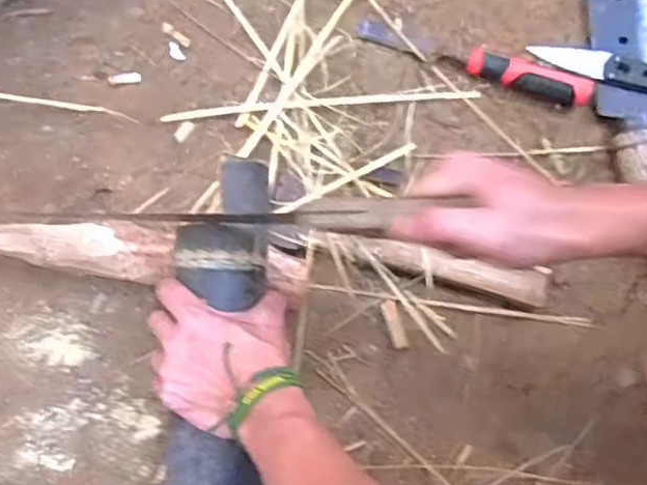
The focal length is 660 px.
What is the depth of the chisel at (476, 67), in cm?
67.3
